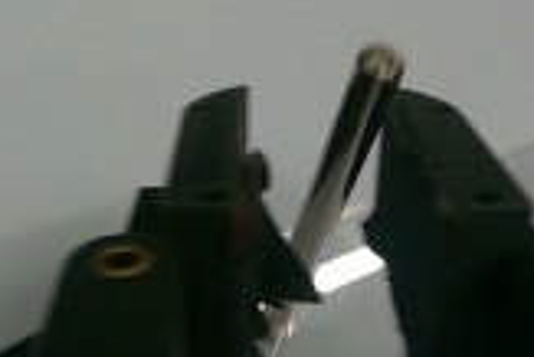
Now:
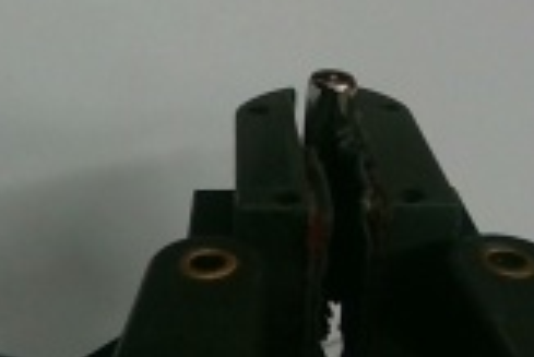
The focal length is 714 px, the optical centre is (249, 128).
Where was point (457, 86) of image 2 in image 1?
[427, 19]
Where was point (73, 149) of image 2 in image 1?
[79, 92]
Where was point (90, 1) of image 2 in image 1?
out of view
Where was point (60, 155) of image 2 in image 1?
[68, 98]
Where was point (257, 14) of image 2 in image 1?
out of view
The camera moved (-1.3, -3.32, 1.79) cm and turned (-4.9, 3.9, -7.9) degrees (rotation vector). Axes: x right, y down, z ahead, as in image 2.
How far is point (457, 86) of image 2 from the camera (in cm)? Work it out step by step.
In image 1: (427, 19)
Lens distortion: small
Without the rotation = (427, 19) rotated by (4.9, -3.9, 7.9) degrees = (396, -20)
Parallax in y = -20 - 86 = -106 px
Pixels from centre = -20 - 128 = -148 px
Depth = (focal length * move down - pixels from centre * move ahead) / parallax = (714 * (-3.32) - (-148) * 1.79) / (-106) = (-2370.48 - (-264.92)) / (-106) = -2105.56 / (-106) = 19.9 cm
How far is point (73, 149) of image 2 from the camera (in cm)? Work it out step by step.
In image 1: (79, 92)
Lens distortion: small
Without the rotation = (79, 92) rotated by (4.9, -3.9, 7.9) degrees = (36, 2)
Parallax in y = 2 - 149 = -147 px
Pixels from centre = 2 - 128 = -126 px
Depth = (focal length * move down - pixels from centre * move ahead) / parallax = (714 * (-3.32) - (-126) * 1.79) / (-147) = (-2370.48 - (-225.54)) / (-147) = -2144.94 / (-147) = 14.6 cm
